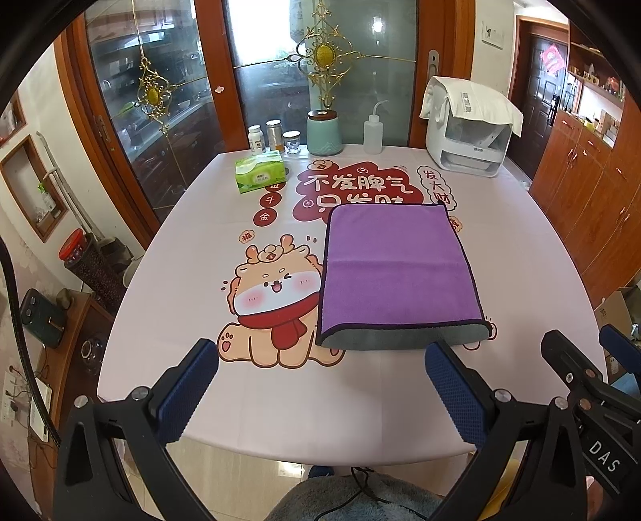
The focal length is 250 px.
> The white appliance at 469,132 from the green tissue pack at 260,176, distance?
Roughly 633 mm
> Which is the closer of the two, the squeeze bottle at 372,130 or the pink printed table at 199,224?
The pink printed table
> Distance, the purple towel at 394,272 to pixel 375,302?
Roughly 75 mm
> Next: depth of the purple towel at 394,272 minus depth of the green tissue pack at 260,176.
Roughly -171 mm
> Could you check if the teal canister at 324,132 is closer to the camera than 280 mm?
No
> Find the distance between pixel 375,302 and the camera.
Roughly 402 mm
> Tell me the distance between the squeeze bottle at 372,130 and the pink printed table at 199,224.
Roughly 578 mm
